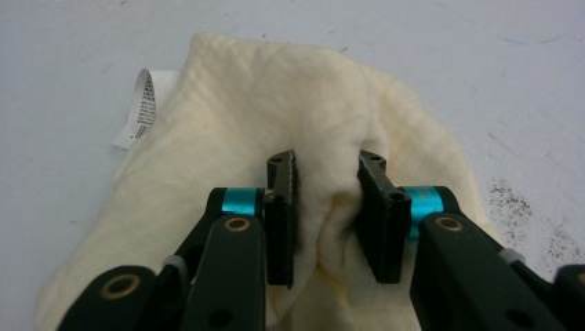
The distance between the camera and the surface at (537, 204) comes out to 0.12 m.
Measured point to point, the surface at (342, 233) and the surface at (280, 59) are 0.06 m apart.
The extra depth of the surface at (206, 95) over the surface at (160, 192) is 0.02 m.
